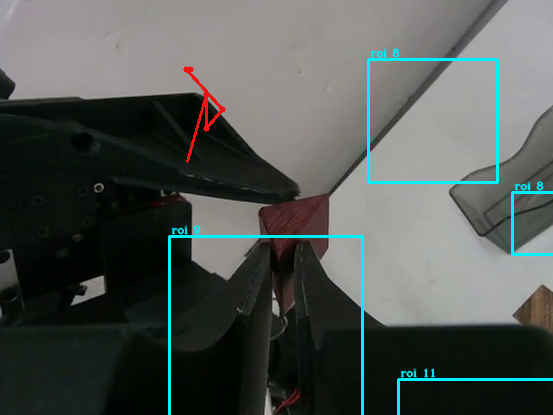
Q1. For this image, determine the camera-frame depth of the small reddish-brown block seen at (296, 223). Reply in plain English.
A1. Roughly 15.0cm.

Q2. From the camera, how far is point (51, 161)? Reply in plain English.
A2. 15.7cm, roughly.

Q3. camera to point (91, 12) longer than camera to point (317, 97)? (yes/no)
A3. No

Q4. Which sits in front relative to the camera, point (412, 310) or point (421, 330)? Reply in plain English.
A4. Point (421, 330) is in front.

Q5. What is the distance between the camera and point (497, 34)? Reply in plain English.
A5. 61.0cm, roughly.

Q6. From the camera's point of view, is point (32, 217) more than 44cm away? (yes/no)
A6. No

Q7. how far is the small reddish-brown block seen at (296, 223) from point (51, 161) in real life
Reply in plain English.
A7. Roughly 9.4cm in a straight line.

